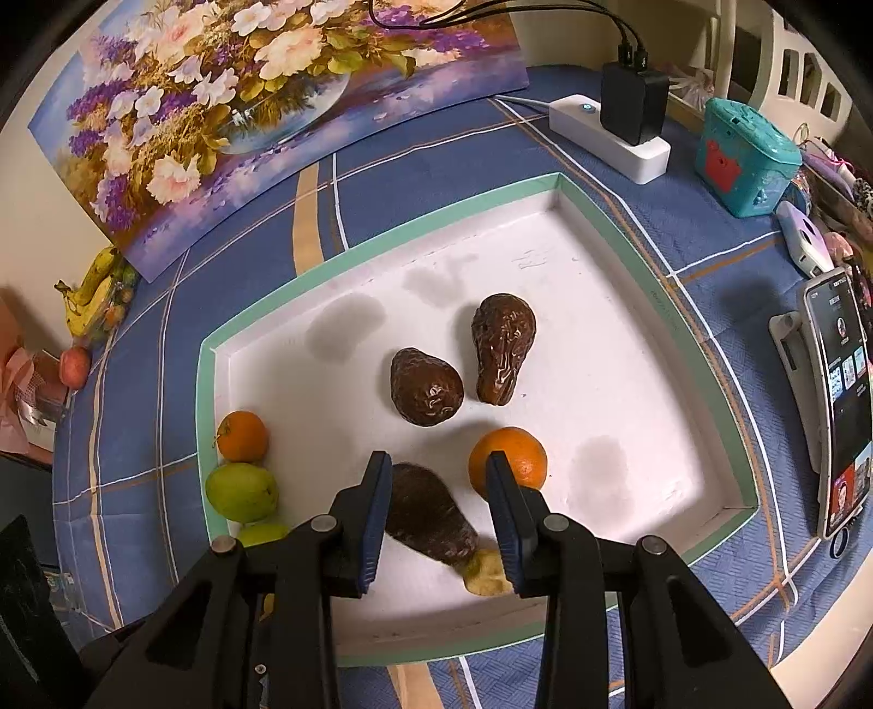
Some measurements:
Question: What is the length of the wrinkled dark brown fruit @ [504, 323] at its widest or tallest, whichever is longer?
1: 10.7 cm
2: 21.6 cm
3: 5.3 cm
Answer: 3

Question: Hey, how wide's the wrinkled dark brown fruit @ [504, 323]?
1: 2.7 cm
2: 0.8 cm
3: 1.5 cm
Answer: 1

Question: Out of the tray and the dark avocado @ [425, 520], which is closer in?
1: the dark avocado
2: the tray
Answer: 1

